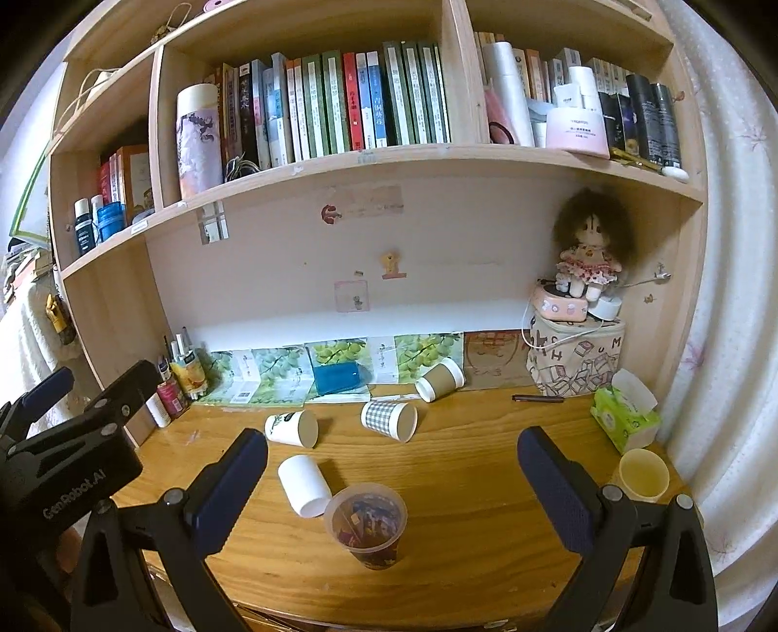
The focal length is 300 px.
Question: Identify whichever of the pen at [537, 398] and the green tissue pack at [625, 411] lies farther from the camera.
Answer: pen

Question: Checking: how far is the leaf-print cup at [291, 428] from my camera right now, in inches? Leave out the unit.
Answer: 19.2

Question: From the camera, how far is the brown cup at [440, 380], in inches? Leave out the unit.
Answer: 23.2

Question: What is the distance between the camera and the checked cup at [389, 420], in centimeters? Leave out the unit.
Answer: 49.3

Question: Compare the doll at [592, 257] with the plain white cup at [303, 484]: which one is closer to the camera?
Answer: plain white cup

